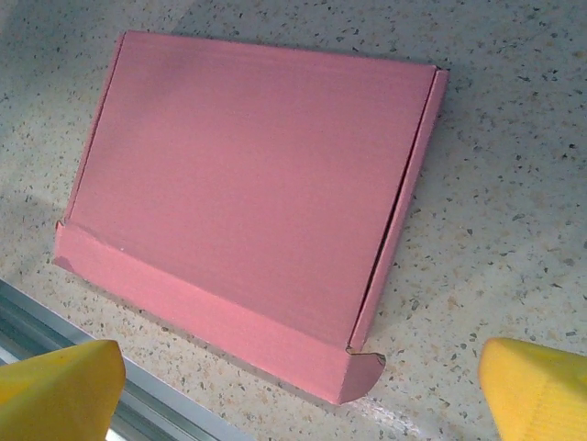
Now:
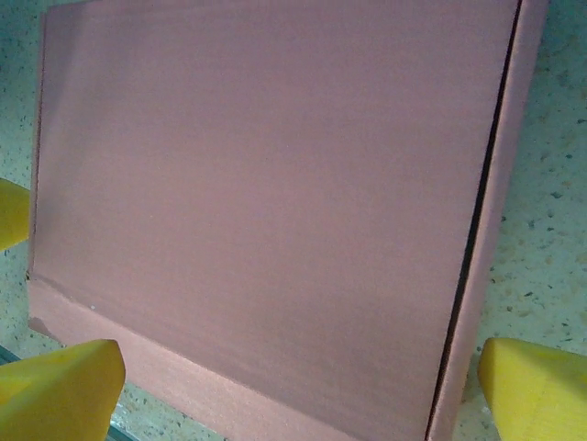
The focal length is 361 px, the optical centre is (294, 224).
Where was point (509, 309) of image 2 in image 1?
[415, 265]
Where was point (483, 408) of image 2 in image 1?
[393, 328]
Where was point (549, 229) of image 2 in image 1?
[443, 218]
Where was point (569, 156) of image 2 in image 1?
[457, 178]
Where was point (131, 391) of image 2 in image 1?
[129, 320]
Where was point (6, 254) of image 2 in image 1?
[28, 200]
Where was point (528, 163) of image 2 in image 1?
[436, 179]
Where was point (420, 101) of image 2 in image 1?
[379, 130]
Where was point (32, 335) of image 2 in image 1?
[39, 271]
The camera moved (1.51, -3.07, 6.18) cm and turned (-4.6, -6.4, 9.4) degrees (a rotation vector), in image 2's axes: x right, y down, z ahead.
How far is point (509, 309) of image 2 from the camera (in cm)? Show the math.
Same point in image 1: (415, 265)
Lens distortion: small
With the camera's turn undone = (415, 265) rotated by (4.6, 6.4, -9.4) degrees = (464, 213)
Shift in y = 213 − 309 = -96 px
Pixels from centre = 213 − 224 = -11 px
Depth = (focal length × move down − pixels from centre × move ahead) / shift = (361 × (-3.07) − (-11) × 6.18) / (-96) = (-1108.27 − (-67.98)) / (-96) = -1040.29 / (-96) = 10.8 cm
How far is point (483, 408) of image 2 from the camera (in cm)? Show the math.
Same point in image 1: (393, 328)
Lens distortion: small
With the camera's turn undone = (393, 328) rotated by (4.6, 6.4, -9.4) degrees = (449, 280)
Shift in y = 280 − 408 = -128 px
Pixels from centre = 280 − 224 = 56 px
Depth = (focal length × move down − pixels from centre × move ahead) / shift = (361 × (-3.07) − 56 × 6.18) / (-128) = (-1108.27 − 346.08) / (-128) = -1454.35 / (-128) = 11.4 cm
